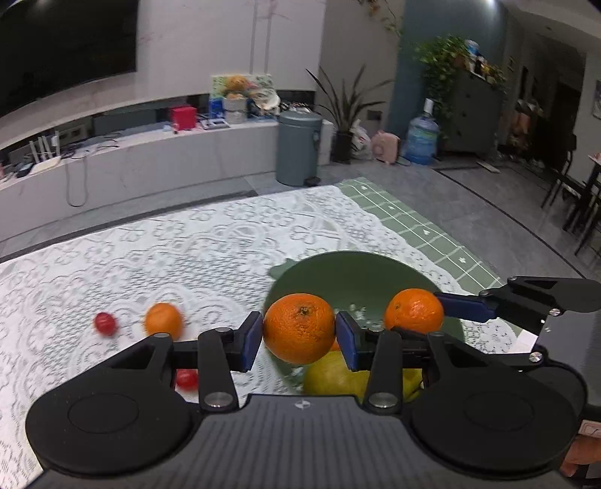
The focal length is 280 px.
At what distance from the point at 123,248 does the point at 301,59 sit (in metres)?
1.754

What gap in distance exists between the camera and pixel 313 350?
0.468ft

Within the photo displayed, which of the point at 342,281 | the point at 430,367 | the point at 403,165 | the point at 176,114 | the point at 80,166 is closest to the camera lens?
the point at 430,367

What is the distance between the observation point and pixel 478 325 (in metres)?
0.342

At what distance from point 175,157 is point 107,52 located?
763 millimetres

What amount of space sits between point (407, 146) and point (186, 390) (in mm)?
2458

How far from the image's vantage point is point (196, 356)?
0.091m

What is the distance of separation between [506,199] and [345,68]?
1702 millimetres

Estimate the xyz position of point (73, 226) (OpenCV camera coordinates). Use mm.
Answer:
(-1196, -129, 1106)

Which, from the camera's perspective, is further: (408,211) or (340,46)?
(340,46)

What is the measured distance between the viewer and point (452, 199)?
172.0cm

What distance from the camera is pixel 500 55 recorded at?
7.515 feet

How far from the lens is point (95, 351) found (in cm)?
25.6

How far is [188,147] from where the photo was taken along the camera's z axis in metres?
1.355

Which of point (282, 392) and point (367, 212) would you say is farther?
point (367, 212)

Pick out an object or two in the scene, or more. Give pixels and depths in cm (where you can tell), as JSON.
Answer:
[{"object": "orange", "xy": [300, 328], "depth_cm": 14.3}, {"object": "lace tablecloth", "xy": [169, 245]}]

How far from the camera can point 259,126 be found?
4.876ft

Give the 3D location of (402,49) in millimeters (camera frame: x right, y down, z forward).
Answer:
(844, -1693, 1791)
